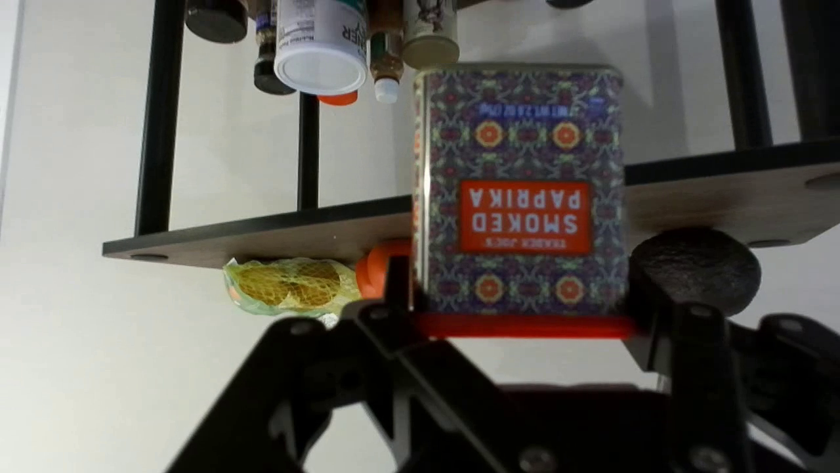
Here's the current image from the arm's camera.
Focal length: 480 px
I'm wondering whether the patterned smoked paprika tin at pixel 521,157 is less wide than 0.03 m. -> No.
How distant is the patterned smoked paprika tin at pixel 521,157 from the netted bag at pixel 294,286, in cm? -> Taking depth into account, the netted bag at pixel 294,286 and the patterned smoked paprika tin at pixel 521,157 are 39.8 cm apart.
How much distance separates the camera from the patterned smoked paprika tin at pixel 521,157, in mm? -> From the lens, the patterned smoked paprika tin at pixel 521,157 is about 139 mm away.
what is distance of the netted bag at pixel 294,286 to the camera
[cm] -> Measured from the camera, the netted bag at pixel 294,286 is 49.6 cm away.
